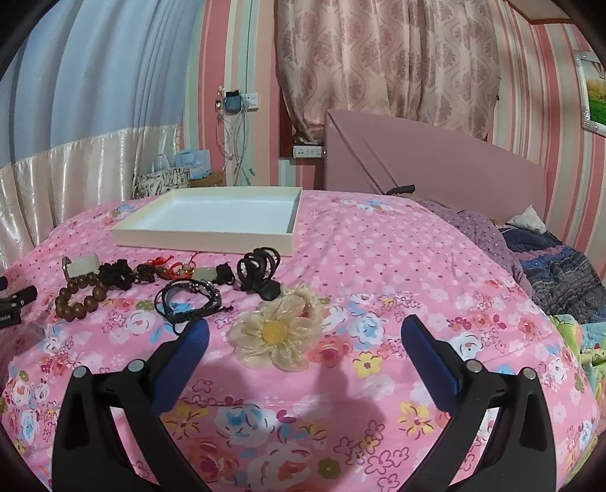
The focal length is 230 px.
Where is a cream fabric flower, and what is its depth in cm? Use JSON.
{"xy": [285, 327], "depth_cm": 17.0}
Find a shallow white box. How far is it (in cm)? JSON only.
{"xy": [222, 219], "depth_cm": 41.6}
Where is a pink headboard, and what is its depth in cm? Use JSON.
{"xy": [373, 152], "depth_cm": 103.6}
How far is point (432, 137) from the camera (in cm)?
102.9
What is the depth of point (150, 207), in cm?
42.1
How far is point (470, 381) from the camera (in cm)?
5.1
